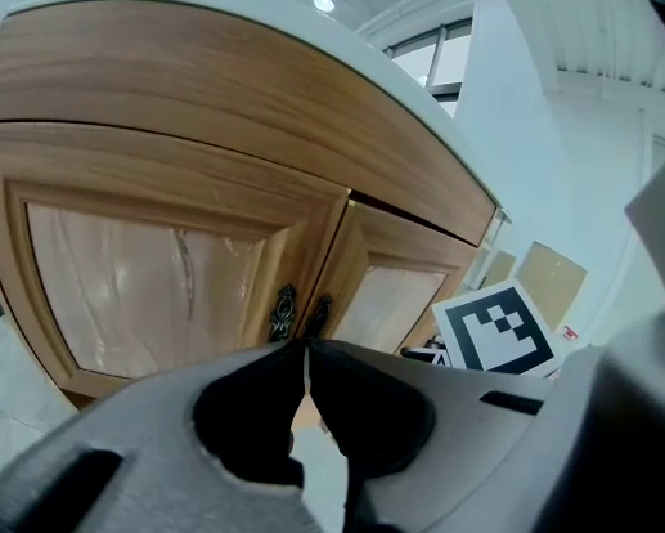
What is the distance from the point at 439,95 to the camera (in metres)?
2.404

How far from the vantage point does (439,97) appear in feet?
7.976

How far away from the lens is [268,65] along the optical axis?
0.071 meters

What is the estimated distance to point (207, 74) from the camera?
0.058m

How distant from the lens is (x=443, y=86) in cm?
228.8
